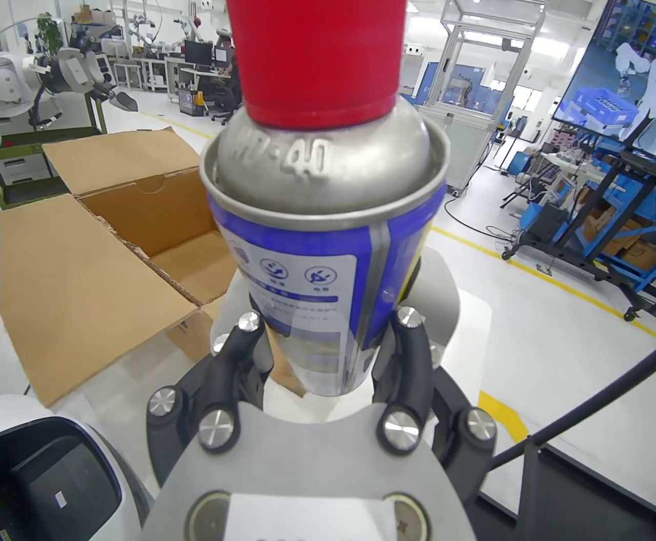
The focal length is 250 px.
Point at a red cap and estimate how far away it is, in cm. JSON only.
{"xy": [315, 56], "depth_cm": 4.1}
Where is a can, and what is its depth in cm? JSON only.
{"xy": [328, 246], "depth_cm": 5.4}
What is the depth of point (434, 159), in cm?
6.1
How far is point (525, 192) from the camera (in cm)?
320.2
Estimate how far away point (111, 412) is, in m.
0.282
